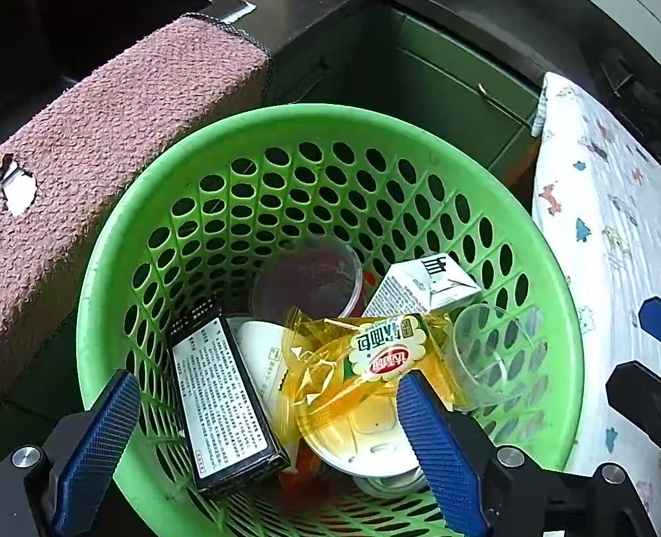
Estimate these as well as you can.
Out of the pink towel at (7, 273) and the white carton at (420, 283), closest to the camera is the pink towel.
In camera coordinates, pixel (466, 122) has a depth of 64 centimetres.
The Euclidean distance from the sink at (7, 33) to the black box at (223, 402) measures 57 centimetres.
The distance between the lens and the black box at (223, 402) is 19 centimetres.
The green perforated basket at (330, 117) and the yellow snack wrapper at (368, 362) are 15 centimetres apart.
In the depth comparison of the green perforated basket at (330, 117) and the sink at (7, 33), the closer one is the green perforated basket.
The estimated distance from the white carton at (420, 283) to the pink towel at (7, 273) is 24 centimetres.
